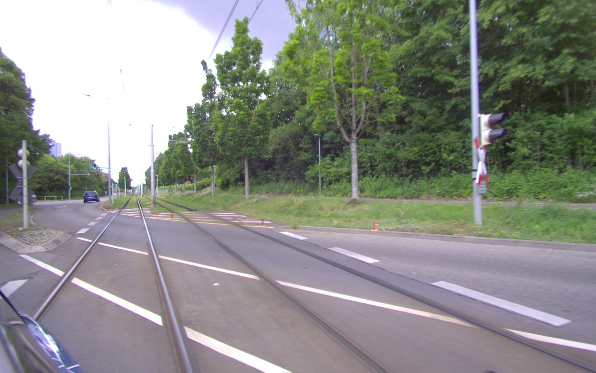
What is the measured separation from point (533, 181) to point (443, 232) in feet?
20.7

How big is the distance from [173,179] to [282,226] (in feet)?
165

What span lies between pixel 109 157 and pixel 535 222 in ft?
109

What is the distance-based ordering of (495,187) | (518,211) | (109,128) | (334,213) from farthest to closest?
(109,128) → (495,187) → (334,213) → (518,211)

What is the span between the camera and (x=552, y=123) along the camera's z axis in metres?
11.7

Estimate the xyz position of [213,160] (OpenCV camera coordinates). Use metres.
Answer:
(-7.69, -2.31, 29.72)

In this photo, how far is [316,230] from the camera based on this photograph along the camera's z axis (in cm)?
971

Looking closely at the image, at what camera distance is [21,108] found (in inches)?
1241

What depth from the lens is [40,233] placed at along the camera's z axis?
32.6 feet

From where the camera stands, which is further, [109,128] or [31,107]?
[31,107]

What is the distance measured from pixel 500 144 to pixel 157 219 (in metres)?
15.7

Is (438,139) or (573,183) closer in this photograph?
(573,183)

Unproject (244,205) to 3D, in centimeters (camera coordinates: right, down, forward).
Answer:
(-307, 125, 1953)

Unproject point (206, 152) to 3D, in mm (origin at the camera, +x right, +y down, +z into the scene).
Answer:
(-8767, -3194, 31164)

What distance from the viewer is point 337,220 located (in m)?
9.91

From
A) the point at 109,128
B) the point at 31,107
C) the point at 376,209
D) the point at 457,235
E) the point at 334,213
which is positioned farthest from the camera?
the point at 31,107

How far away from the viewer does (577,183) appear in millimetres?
10477

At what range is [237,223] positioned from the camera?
12693mm

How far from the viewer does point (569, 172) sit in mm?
11841

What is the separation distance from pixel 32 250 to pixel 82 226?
243 inches

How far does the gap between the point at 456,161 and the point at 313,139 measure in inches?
422

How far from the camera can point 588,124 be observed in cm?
1043

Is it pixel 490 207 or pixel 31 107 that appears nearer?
pixel 490 207
